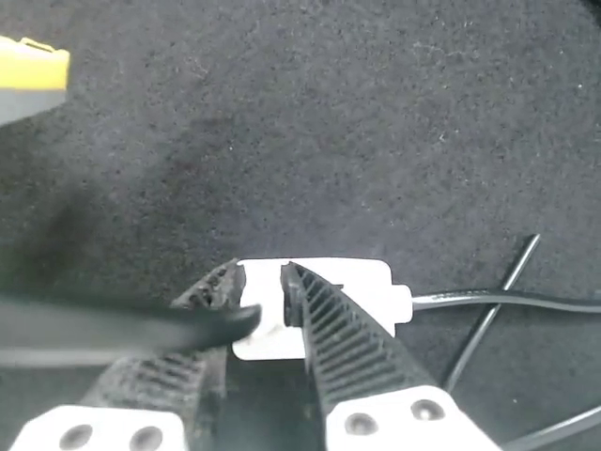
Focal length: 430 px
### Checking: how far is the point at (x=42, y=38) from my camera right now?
The depth is 6.0 in.

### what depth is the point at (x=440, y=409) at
Roughly 3.1 in from the viewpoint.

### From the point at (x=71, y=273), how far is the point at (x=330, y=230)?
About 3.5 in, straight-line.

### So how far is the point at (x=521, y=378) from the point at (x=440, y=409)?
3.5 in or so.

